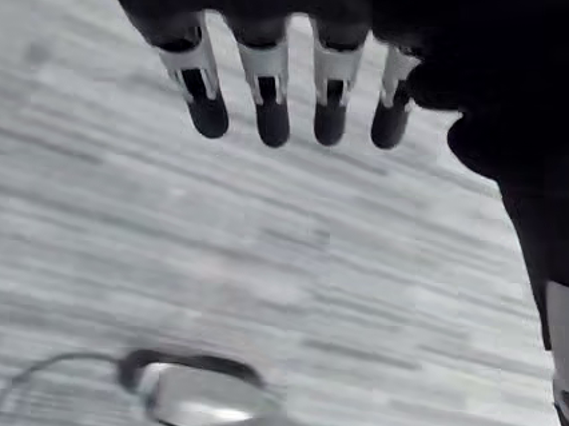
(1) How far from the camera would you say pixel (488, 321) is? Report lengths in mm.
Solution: 713 mm.
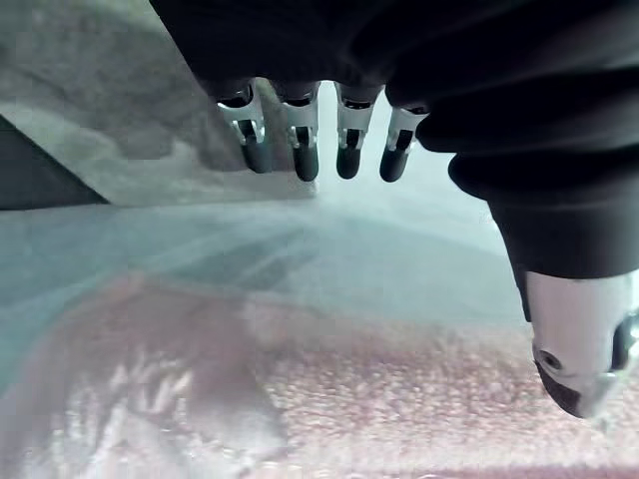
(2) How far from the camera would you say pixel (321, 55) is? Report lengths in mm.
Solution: 64 mm.
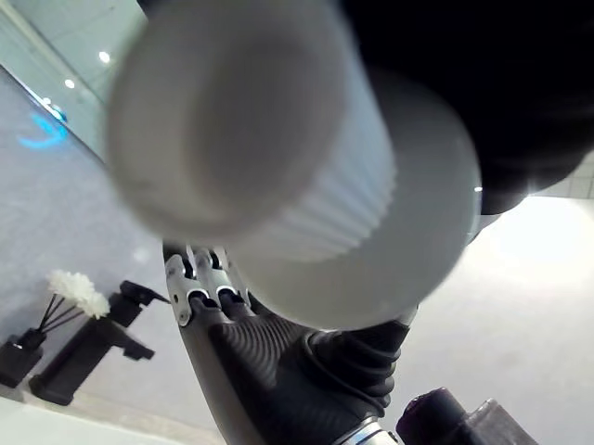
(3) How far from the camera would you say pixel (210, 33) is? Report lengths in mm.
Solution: 45 mm.
